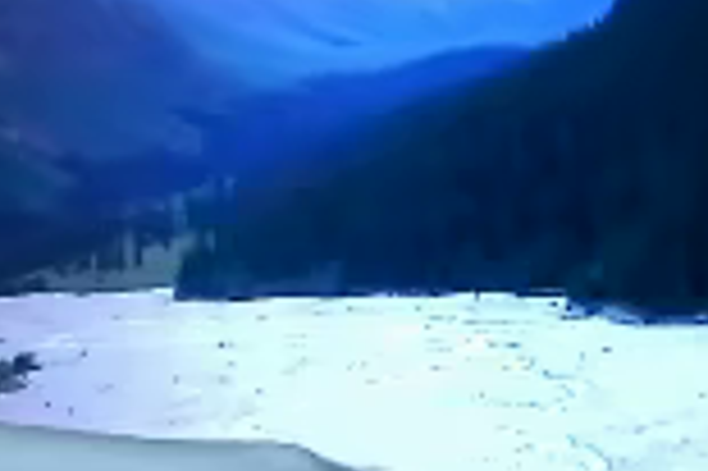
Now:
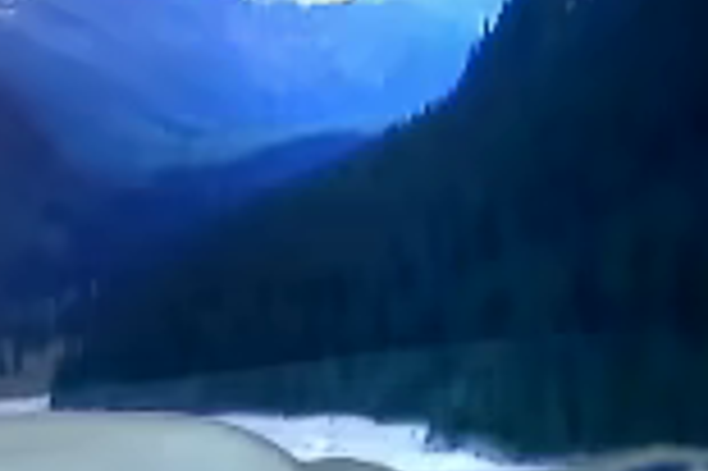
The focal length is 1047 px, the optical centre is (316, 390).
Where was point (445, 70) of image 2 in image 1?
out of view
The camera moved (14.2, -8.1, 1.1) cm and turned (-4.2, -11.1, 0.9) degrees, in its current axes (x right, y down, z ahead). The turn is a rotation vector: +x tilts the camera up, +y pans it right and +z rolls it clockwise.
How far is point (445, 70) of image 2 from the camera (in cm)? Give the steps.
Same point in image 1: out of view, so can't triangulate
Estimated depth ≈ 38.9 cm
